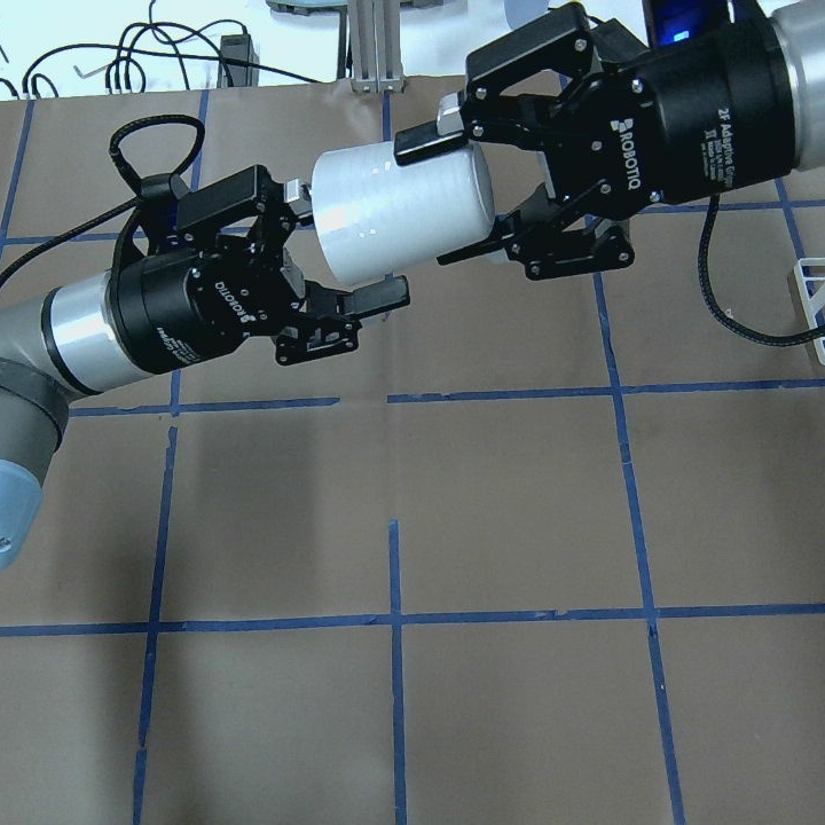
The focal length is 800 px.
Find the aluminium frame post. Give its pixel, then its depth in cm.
(375, 25), 97.4 cm
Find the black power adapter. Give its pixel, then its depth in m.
(240, 47), 1.212 m
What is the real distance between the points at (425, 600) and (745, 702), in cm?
30.7
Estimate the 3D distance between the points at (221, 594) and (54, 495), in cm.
22.0
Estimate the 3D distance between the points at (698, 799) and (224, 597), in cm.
47.5
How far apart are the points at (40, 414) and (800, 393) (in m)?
0.760
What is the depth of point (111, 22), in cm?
127.3
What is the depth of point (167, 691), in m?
0.769
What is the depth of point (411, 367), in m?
0.901
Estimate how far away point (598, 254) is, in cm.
44.1
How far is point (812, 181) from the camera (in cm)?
97.2
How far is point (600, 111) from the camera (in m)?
0.379
